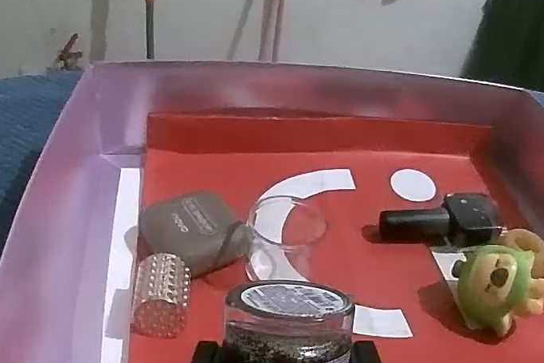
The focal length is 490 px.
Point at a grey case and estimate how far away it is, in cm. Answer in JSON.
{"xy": [192, 232], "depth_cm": 24.7}
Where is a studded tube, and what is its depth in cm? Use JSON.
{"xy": [162, 294], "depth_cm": 20.4}
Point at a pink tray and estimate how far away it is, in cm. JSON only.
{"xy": [48, 264], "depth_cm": 19.8}
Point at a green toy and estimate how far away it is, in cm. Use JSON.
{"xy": [495, 288], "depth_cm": 22.8}
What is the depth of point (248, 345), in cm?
10.5
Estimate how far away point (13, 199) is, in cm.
27.4
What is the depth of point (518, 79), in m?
1.417
